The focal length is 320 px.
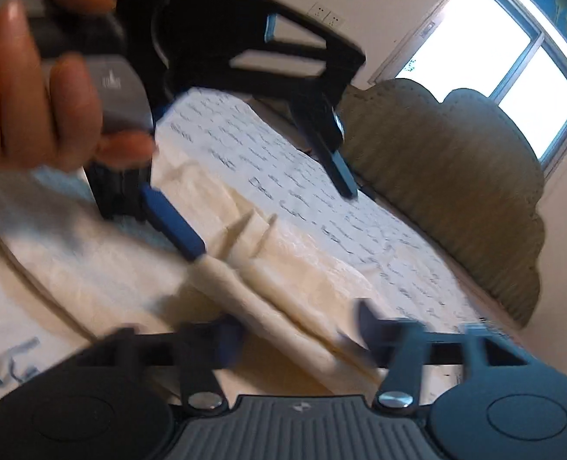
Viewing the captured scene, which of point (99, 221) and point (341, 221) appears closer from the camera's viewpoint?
point (99, 221)

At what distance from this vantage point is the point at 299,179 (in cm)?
52.2

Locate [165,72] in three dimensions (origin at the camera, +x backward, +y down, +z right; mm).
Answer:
(-119, -66, -50)

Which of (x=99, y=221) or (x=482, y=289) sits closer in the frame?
(x=99, y=221)

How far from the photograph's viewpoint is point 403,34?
4.306 feet

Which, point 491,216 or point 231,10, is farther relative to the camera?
point 491,216

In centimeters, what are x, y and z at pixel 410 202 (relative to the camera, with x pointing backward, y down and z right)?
(-152.8, -13.8, 63.1)

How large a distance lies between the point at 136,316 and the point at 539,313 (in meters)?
2.376

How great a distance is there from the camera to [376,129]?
143.2 centimetres

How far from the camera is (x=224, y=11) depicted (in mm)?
105

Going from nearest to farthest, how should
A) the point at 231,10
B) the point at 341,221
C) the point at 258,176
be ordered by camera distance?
the point at 231,10 < the point at 258,176 < the point at 341,221

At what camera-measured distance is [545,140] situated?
55.06 inches

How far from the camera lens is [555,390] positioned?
45 millimetres

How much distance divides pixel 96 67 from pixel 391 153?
59.60 inches

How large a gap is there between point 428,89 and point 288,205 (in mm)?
1346

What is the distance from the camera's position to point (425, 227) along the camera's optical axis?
1.562m

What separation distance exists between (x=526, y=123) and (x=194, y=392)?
202.5cm

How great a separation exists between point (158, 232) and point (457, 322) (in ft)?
1.547

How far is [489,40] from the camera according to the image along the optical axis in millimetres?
1272

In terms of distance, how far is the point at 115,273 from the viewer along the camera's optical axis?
14.4 centimetres

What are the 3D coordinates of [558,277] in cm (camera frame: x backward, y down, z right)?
(-153.6, 31.6, 178.9)

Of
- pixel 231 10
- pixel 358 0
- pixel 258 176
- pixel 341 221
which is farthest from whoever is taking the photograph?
pixel 358 0

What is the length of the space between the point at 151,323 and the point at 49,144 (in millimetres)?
89
